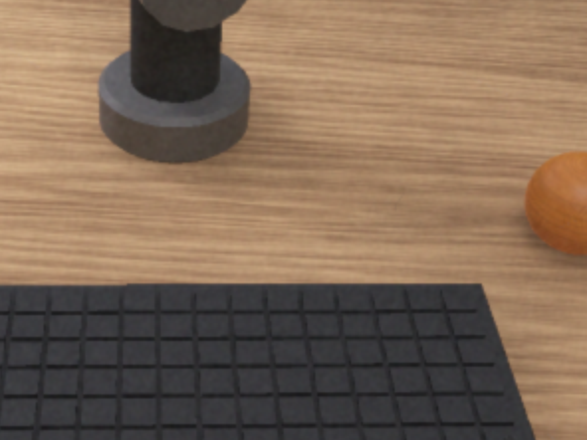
Q: Could you estimate how far the surface at 6,286 is from the camera?
A: 59.6 cm
Q: What distance separates the keyboard at 60,391 from the camera?
A: 54.0 cm
Q: How far into the scene is the surface at 328,300, counting from the camera?
A: 60.5 cm
Q: Distance from the keyboard at 60,391 to the surface at 296,365?
A: 11.8 cm
